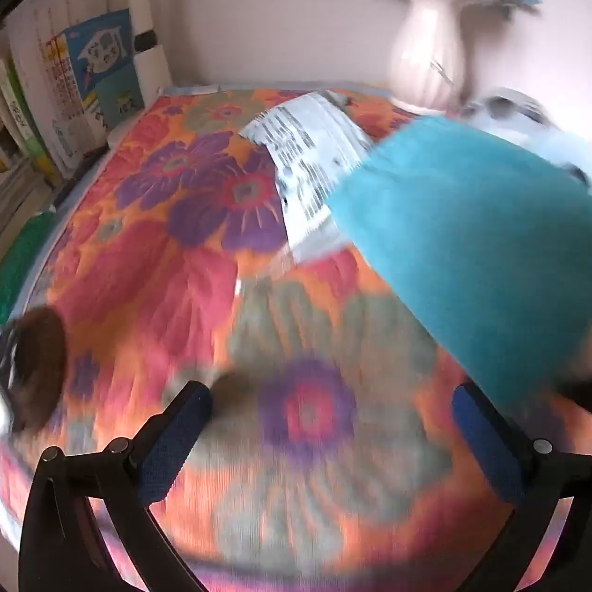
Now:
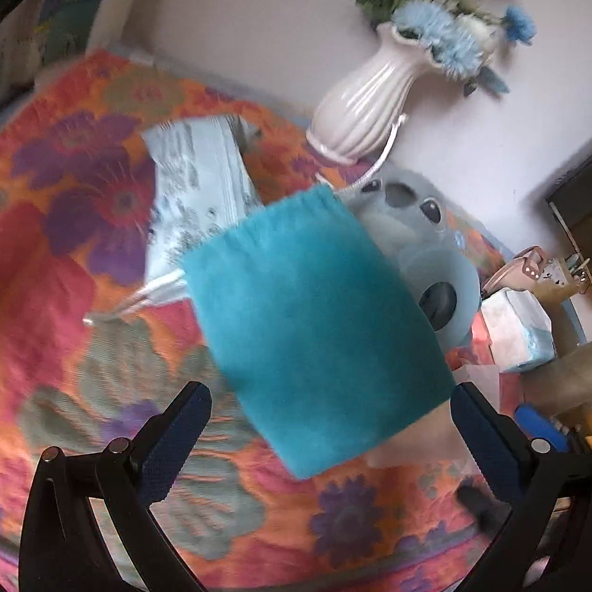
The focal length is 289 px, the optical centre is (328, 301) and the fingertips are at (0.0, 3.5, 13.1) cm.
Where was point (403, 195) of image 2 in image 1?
[503, 105]
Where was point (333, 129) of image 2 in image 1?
[412, 87]
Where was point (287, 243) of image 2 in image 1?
[423, 155]
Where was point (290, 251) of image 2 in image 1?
[430, 160]
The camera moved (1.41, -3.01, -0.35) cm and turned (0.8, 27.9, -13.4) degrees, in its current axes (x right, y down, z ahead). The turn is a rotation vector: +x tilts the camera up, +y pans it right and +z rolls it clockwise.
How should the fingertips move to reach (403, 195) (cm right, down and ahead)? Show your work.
Same point in image 1: (503, 105)
Lens distortion: too large to triangulate
Depth by eye ~ 17.2 cm
Right of the camera ~ 4.8 cm
Down from the camera ~ -6.8 cm
Offset = (right, down, depth) - fingertips = (4.8, -6.8, 17.2) - (0.0, 3.5, 13.1) = (4.8, -10.3, 4.1) cm
Is that point where the fingertips would close? no
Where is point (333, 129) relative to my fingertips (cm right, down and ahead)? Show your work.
Same point in image 1: (412, 87)
Lens distortion: too large to triangulate
Depth by eye ~ 26.9 cm
Right of the camera ~ 0.5 cm
Down from the camera ~ -18.4 cm
Offset = (right, down, depth) - fingertips = (0.5, -18.4, 26.9) - (0.0, 3.5, 13.1) = (0.5, -21.9, 13.8) cm
Is that point where the fingertips would close? no
